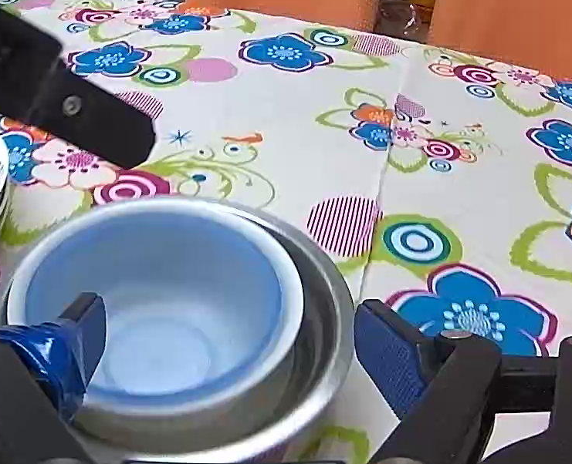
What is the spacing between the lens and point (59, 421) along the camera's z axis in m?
0.067

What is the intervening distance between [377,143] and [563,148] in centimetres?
16.1

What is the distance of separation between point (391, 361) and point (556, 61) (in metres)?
0.951

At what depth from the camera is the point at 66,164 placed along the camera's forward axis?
36.1 cm

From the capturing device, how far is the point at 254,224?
0.830 ft

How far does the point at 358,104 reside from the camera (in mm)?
458

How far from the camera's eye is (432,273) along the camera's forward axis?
12.14 inches

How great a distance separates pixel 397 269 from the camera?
0.310 meters

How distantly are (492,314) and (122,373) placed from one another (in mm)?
184

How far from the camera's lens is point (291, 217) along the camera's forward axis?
13.28 inches

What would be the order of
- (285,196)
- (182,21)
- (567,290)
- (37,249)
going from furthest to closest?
(182,21) > (285,196) > (567,290) > (37,249)

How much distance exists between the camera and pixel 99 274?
24.9 centimetres

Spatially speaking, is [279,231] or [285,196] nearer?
[279,231]

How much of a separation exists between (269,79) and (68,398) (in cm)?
42.1

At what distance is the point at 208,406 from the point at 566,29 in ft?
3.101

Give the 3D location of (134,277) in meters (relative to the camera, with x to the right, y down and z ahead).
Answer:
(-0.069, 0.022, 0.259)

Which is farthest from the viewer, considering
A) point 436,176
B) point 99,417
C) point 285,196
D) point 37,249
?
point 436,176

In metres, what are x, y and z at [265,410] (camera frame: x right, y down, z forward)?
(-0.006, 0.061, 0.192)

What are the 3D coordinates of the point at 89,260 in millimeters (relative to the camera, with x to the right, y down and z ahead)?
(-86, 14, 245)

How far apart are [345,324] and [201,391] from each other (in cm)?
6.2

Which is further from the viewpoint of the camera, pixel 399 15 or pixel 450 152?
pixel 399 15

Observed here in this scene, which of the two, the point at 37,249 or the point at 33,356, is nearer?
the point at 33,356

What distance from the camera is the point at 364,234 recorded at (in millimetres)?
331
